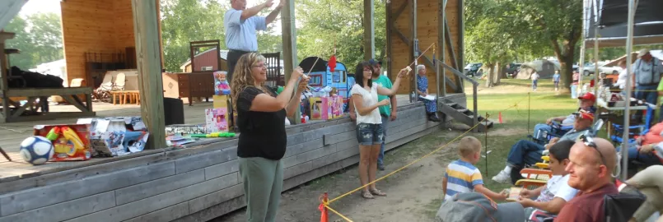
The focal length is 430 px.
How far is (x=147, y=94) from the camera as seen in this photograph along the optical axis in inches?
146

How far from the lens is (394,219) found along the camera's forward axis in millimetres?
4301

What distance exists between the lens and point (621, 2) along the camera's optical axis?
5.54m

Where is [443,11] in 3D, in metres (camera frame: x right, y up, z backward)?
(2.83, 2.50, -10.79)

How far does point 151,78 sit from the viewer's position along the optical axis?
3.70m

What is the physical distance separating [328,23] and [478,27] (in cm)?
910

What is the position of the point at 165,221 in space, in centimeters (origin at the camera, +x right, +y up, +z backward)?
(-142, -95, -365)

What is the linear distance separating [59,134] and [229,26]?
1.94 m

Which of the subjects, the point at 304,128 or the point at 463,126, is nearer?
the point at 304,128

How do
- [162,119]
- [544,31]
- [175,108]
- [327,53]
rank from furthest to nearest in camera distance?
[327,53]
[544,31]
[175,108]
[162,119]

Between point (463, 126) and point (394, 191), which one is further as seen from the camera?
point (463, 126)

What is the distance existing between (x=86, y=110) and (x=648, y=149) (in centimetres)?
778

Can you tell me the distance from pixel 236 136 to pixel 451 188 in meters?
2.46

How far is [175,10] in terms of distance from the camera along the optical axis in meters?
28.1

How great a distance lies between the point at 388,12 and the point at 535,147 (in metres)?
7.85

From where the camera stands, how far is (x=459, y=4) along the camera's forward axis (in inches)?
492

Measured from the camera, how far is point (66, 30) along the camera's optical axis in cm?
1144

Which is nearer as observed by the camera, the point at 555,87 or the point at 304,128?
the point at 304,128

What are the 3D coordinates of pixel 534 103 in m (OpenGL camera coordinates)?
(8.47, 0.33, -17.81)

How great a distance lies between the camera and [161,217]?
3.61 meters

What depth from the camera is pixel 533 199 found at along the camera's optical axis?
3.30 metres

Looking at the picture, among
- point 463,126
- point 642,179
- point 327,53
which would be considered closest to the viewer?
point 642,179

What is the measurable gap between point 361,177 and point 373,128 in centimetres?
60
